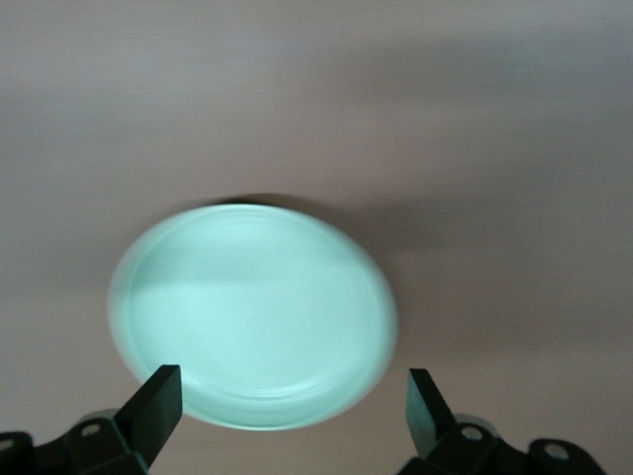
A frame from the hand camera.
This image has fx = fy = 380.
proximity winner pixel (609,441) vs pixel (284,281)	pixel (284,281)
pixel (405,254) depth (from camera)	28.9 centimeters
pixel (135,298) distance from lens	28.8 centimeters
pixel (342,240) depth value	28.3 centimeters
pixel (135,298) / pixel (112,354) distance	7.3 centimeters
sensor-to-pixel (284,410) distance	32.2 centimeters
